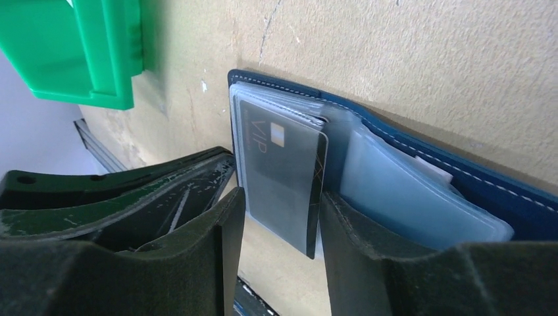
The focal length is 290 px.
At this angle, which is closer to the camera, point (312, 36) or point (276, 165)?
point (312, 36)

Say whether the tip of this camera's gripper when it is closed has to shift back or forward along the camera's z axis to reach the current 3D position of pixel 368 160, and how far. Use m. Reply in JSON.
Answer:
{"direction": "back", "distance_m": 0.037}

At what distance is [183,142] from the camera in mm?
261

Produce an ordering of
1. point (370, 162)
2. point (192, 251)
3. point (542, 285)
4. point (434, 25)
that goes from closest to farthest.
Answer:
1. point (542, 285)
2. point (192, 251)
3. point (434, 25)
4. point (370, 162)

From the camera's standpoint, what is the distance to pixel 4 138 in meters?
0.495

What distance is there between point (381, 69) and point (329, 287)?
9.0 cm

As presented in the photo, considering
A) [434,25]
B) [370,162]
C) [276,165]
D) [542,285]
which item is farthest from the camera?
[276,165]

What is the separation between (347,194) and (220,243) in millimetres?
60

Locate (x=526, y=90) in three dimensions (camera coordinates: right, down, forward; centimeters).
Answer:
(6.9, -2.1, 8.1)

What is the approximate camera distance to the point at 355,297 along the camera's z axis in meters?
0.077

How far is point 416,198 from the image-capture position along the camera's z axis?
10.2 centimetres

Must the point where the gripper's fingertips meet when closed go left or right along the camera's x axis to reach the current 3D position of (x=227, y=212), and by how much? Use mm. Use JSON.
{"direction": "left", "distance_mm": 19}

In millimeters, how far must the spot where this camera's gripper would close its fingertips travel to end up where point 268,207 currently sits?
28

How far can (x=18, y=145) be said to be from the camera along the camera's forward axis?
1.690 feet

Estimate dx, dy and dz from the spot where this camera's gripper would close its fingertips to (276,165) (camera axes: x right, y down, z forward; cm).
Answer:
(-0.3, -1.4, 0.0)

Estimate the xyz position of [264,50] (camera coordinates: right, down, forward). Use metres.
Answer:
(-0.010, -0.056, 0.143)

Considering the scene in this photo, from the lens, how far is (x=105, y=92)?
0.219 meters

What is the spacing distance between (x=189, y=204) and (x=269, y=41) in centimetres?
11.0

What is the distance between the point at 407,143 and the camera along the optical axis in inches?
4.16

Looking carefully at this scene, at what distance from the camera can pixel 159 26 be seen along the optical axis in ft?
0.655

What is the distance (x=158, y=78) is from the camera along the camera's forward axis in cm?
23.7

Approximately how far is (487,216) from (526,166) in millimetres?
20

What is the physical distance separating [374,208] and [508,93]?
0.060 meters

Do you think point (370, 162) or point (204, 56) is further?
point (204, 56)

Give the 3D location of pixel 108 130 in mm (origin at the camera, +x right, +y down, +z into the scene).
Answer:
(-265, -50, 428)

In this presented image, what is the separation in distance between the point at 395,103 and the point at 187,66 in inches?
5.82

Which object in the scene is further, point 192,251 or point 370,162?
point 370,162
